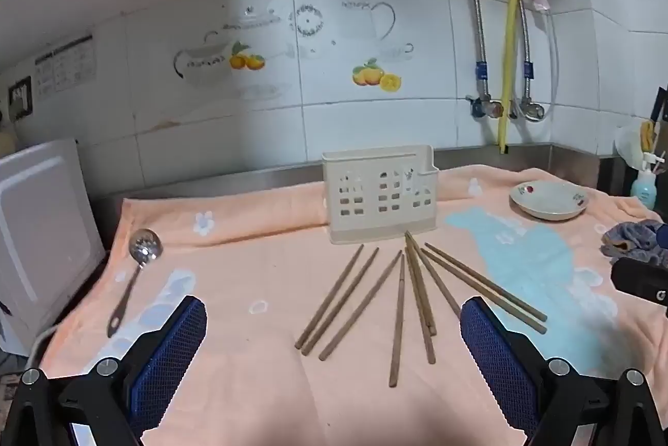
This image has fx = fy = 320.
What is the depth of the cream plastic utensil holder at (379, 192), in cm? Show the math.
True size ≈ 18.9 cm
Opposite edges: (325, 199), (436, 189)
Apparent size = √((436 − 325)² + (199 − 189)²) = 111 px
Depth = focal length × true size / apparent size = 320 × 18.9 / 111 = 54.5 cm
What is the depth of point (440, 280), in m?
0.393
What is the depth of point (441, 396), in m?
0.229
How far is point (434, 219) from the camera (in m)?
0.544
